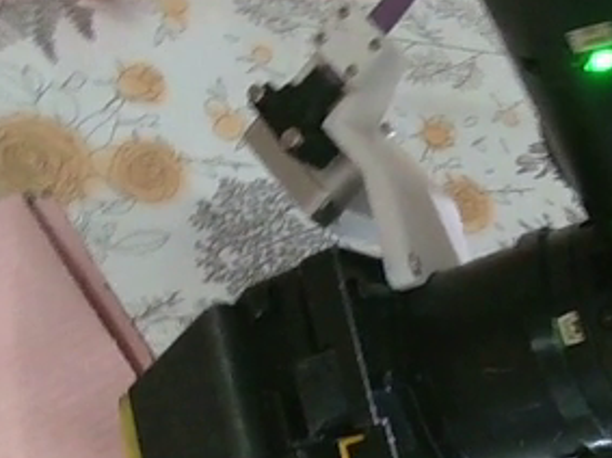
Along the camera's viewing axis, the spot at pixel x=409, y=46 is 42.6 centimetres out.
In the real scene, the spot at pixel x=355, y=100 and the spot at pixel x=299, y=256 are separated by 13.6 centimetres, point to point.
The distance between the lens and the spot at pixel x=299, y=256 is 35.4 centimetres.
